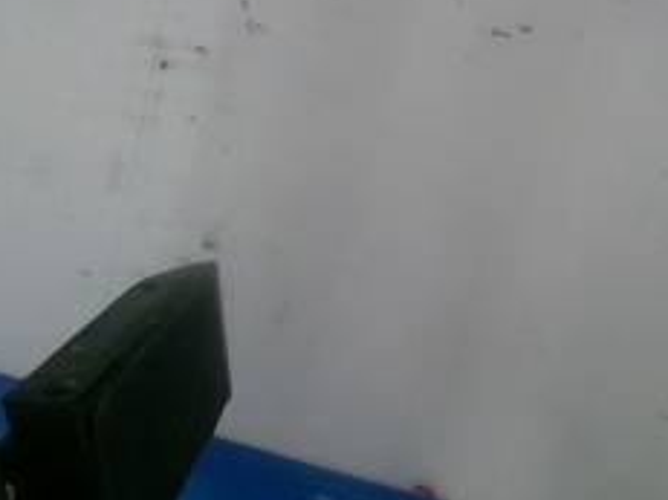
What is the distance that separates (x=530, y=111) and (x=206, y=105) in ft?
0.43

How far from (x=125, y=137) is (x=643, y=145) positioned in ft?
0.69

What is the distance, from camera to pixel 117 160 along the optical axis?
0.28m

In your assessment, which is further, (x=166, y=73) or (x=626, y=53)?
(x=166, y=73)

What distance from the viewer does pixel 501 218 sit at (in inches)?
9.49

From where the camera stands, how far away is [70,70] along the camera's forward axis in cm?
28.0

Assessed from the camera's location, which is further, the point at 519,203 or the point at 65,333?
the point at 65,333

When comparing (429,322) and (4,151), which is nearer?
(429,322)

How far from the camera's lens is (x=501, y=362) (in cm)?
24.4

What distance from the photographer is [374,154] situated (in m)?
0.25

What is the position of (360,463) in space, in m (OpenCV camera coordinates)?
(0.011, 0.088, 0.259)

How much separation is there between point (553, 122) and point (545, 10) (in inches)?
1.71

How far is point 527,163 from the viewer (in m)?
0.24

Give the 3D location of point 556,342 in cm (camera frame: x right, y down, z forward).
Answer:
(8.8, 3.6, 23.8)

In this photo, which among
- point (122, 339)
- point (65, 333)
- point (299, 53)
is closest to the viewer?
point (122, 339)

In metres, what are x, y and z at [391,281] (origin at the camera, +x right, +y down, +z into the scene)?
(0.024, 0.013, 0.252)

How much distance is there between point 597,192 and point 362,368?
116 mm

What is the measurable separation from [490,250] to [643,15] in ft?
0.35

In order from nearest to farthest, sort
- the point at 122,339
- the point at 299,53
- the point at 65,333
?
the point at 122,339
the point at 299,53
the point at 65,333

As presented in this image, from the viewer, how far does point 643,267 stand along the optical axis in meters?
0.23

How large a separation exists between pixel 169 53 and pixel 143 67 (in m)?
0.01

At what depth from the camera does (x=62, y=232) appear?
0.28 meters

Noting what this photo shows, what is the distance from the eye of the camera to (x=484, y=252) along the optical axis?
0.24 m
